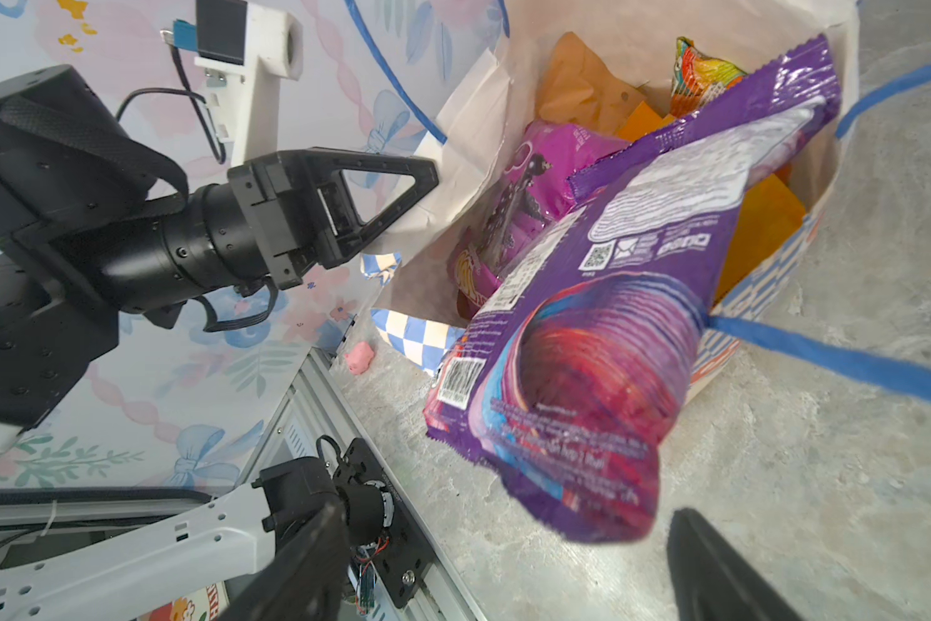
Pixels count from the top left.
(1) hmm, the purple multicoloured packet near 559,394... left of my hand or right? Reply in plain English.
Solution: Hmm, right.
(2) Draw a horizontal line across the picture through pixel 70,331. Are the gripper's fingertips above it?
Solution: No.
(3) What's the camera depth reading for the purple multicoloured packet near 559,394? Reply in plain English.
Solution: That's 11 centimeters.
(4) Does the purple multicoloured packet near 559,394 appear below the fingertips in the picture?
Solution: No.
